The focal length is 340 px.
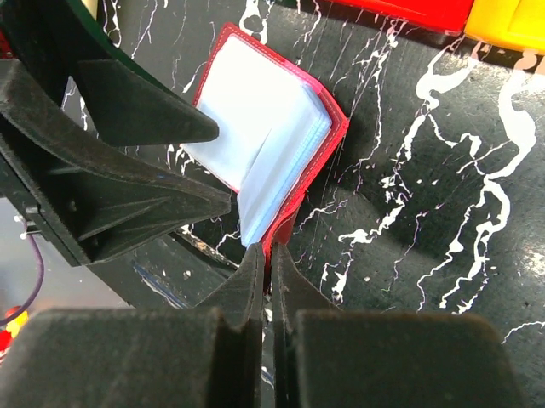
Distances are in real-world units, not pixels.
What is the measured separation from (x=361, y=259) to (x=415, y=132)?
8.8 cm

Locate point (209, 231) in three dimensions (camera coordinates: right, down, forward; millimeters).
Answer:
(-55, 21, 293)

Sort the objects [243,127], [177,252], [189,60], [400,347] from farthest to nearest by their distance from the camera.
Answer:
[177,252]
[189,60]
[243,127]
[400,347]

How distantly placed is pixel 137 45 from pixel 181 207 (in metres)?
0.195

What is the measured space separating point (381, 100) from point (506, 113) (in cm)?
6.4

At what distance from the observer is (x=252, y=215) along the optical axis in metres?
0.201

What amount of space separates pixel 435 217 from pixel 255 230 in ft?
0.347

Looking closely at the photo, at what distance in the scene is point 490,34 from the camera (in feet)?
0.445

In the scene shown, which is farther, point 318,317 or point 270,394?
point 270,394

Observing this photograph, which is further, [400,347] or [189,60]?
[189,60]

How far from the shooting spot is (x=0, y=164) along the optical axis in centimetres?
12.5

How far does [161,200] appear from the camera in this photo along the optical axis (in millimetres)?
169

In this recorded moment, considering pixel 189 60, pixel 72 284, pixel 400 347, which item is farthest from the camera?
pixel 72 284

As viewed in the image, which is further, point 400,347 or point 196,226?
point 196,226

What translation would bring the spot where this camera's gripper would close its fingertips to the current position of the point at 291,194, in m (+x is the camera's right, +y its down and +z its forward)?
(0.011, -0.027, 0.029)

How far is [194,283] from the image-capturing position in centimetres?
32.4

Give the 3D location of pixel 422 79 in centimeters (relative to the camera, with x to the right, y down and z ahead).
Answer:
(8.3, -7.1, 18.3)

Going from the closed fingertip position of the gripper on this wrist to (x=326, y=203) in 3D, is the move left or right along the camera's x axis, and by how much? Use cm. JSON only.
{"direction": "right", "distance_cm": 3.8}

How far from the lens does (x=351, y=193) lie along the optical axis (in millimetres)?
219

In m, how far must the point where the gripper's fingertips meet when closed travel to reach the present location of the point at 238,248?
0.134

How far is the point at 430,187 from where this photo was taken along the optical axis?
0.193m

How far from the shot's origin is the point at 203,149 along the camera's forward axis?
0.247 meters

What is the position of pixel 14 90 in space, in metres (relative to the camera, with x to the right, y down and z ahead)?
(-0.079, -0.036, 0.101)

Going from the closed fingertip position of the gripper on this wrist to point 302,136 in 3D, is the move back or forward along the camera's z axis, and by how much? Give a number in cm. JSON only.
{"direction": "forward", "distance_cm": 2.3}

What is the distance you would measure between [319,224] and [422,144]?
0.085m

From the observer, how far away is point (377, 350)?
0.101ft

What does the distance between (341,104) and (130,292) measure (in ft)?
1.029
